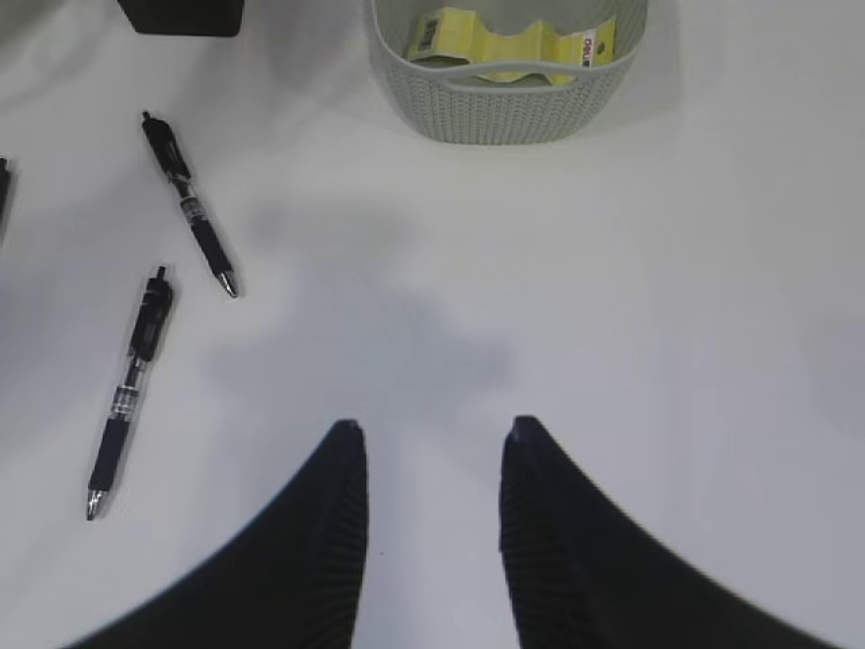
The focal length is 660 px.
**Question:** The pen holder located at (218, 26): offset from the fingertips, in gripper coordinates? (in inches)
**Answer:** Left 5.4 in, up 2.1 in and forward 15.8 in.

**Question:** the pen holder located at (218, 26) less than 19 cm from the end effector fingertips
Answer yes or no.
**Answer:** No.

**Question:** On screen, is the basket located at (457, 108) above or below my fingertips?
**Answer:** Above.

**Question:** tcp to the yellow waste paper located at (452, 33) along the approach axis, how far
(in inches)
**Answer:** 14.7 in.

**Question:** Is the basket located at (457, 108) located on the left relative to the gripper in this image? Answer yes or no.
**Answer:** No.

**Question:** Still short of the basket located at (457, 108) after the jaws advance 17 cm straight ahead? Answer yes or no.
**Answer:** Yes.

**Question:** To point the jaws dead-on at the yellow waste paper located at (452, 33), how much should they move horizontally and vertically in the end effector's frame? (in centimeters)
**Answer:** Right 2.2 cm and up 5.0 cm.

